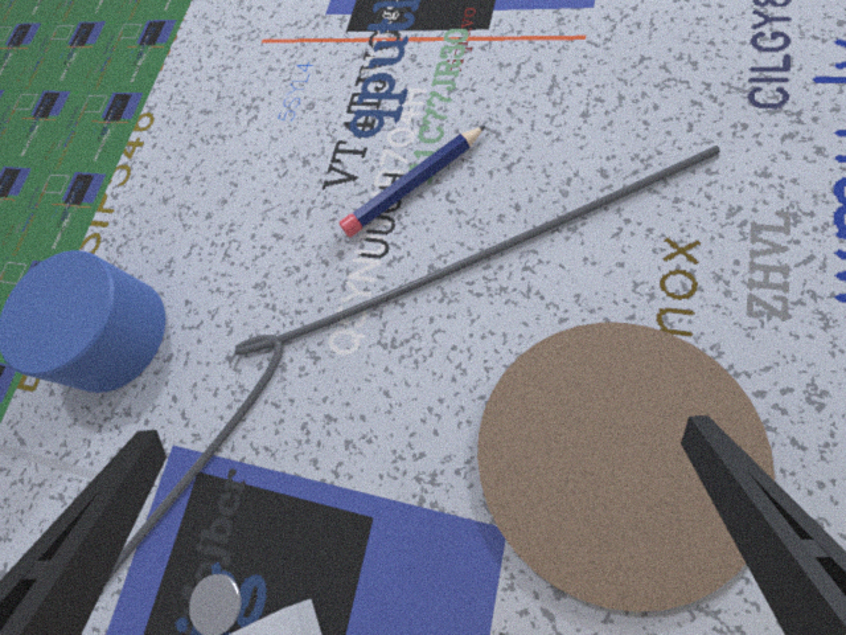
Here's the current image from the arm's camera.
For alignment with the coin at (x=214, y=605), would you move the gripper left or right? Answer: left
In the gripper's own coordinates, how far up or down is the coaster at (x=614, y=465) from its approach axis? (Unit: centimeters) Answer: down by 7.8
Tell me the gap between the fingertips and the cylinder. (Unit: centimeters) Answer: 20.2
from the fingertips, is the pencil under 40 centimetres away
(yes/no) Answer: Yes.
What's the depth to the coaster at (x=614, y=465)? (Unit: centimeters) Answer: 19.6
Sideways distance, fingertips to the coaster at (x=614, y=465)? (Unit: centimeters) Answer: right by 7.1
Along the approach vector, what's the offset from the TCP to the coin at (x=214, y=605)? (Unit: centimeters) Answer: 5.3
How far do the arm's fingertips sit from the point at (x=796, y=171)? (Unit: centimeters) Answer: 21.5
